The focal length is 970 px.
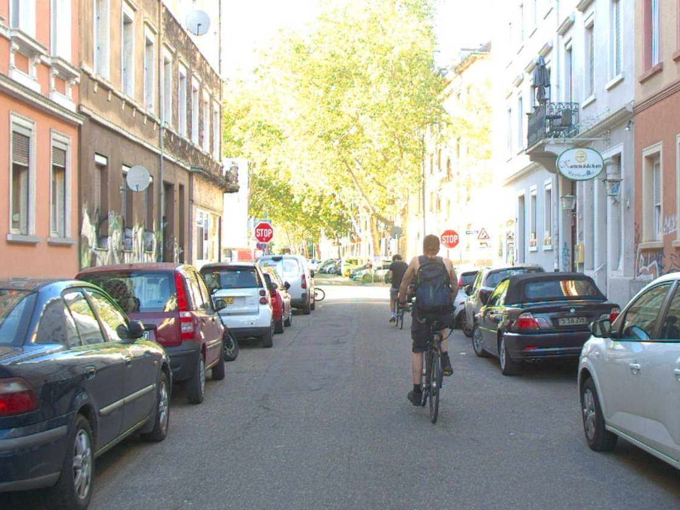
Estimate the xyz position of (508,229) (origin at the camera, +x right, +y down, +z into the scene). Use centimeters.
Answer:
(728, -103, 4171)

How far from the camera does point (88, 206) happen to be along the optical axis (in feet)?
70.5

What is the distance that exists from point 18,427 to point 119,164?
19607 millimetres

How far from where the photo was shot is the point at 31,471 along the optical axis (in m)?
5.26

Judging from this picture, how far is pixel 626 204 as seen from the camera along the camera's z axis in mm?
21388

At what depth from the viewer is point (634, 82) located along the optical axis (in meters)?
20.8

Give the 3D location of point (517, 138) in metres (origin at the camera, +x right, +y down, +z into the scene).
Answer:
(6.72, -4.20, 36.61)

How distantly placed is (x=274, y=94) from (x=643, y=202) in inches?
2153

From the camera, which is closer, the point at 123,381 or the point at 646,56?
the point at 123,381

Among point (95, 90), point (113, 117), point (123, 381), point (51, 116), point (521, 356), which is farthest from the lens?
point (113, 117)

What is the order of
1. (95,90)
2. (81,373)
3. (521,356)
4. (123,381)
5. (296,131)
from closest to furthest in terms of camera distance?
(81,373) < (123,381) < (521,356) < (95,90) < (296,131)

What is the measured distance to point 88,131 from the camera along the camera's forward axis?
21.6 m

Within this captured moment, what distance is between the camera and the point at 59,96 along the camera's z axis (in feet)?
63.7

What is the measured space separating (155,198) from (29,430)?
23692mm

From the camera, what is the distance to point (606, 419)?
7980 millimetres

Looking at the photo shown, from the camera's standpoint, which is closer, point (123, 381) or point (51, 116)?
point (123, 381)

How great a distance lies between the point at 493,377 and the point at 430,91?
52.7 meters

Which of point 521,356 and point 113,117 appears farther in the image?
point 113,117

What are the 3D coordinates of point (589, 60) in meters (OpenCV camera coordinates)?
(6.58, -4.88, 25.35)

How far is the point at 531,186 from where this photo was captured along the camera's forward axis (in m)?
33.8

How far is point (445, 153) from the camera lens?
254 ft

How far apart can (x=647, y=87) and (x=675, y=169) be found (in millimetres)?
2505

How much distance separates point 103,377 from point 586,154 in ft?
59.2
